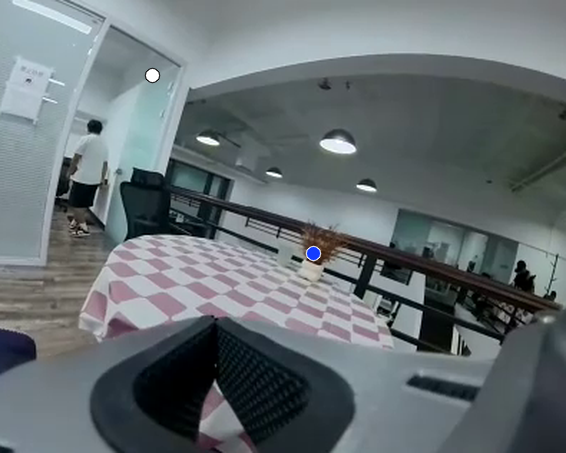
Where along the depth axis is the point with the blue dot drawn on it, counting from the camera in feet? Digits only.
3.2
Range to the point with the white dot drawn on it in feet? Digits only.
6.8
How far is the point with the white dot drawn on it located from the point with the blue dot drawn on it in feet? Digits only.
9.5
